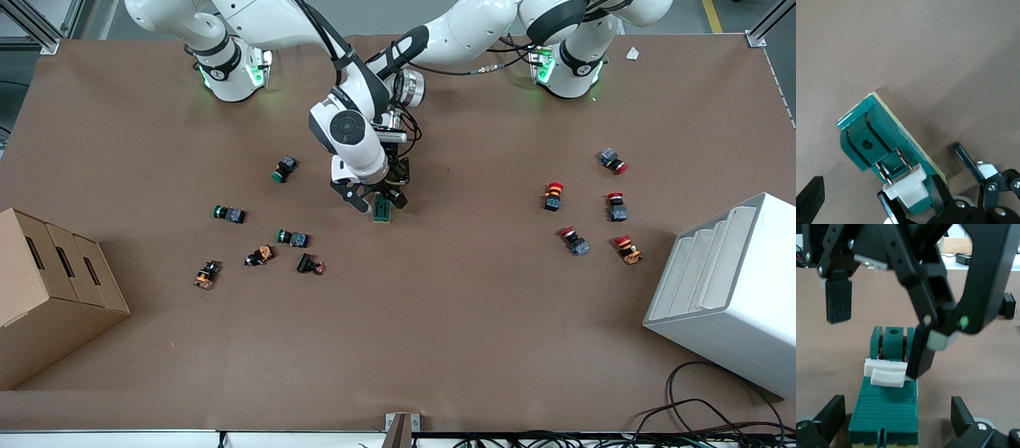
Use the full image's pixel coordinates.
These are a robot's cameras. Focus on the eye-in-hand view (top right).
Tell me the horizontal and vertical moves to align the end effector with the switch at 879,135. Answer in a sentence. Answer: In the wrist camera view, aligning the jaws with the switch at 879,135 takes a move of 3 mm to the right and 44 mm up.
Tell me which way, left or right, the TCP should go for the toggle at 907,188. Answer in a sentence. Answer: To center on the toggle at 907,188, the arm must translate right.
